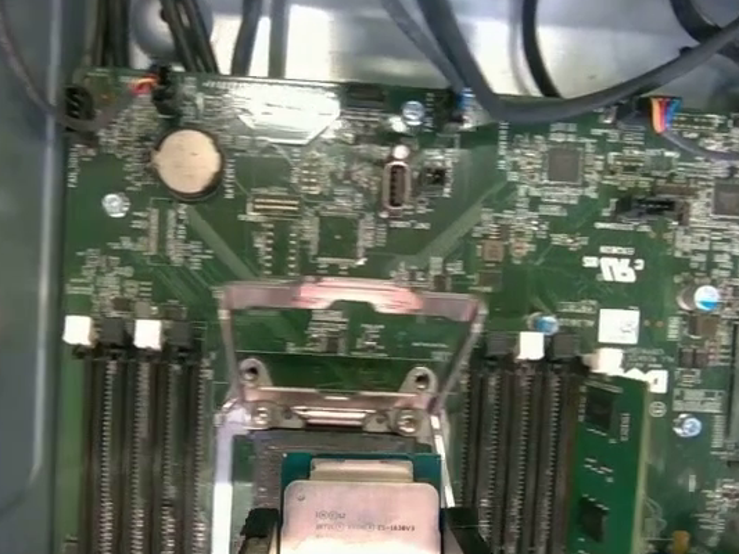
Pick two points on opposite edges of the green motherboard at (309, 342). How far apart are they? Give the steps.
Real size ≈ 21.6 cm
Opposite edges: (69, 336), (734, 355)
Size in pixels = sqrt((734 - 69)^2 + (355 - 336)^2) = 665 px
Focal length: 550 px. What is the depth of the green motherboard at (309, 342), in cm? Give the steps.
Distance = focal length * real size / size in pixels = 550 * 21.6 / 665 = 17.9 cm
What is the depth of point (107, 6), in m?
0.188
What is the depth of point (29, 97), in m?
0.156
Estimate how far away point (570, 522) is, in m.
0.176
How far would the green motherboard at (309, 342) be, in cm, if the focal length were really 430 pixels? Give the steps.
Distance = focal length * real size / size in pixels = 430 * 21.6 / 665 = 14.0 cm
